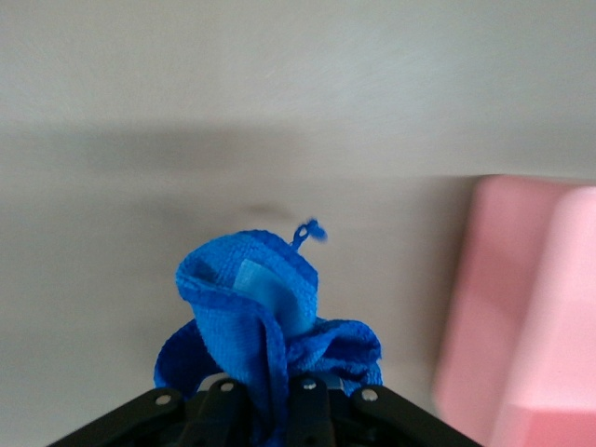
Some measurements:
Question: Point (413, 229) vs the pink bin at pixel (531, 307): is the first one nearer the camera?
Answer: No

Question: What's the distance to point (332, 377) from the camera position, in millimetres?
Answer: 135 mm

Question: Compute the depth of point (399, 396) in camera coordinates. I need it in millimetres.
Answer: 110 mm

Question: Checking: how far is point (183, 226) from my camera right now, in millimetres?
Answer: 269 mm

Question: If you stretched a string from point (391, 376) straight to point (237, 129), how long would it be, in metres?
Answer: 0.245 m

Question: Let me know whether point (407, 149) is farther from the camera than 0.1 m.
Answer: Yes

